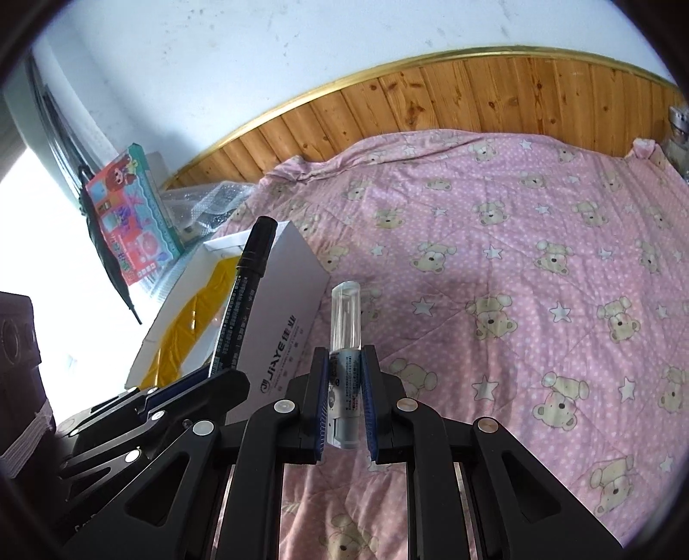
So how far away from us is the surface at 321,71 in this picture? Answer: 17.7 in.
Estimate depth: the surface at 476,96. Answer: 14.8 in.
How far off is the surface at 462,462 from whoever took this picture? Answer: 2.5 in.
